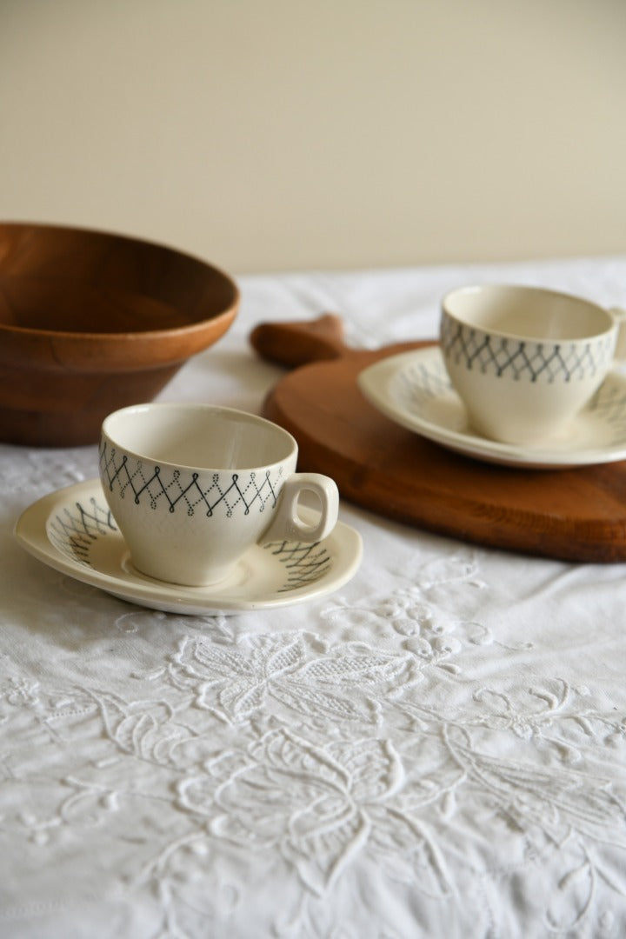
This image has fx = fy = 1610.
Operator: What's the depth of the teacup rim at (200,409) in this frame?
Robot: 69.7 centimeters.
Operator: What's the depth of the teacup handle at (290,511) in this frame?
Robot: 66.4 centimeters.
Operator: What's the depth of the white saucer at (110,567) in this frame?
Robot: 67.4 centimeters.
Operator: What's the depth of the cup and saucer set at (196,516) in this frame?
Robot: 63.7 centimeters.
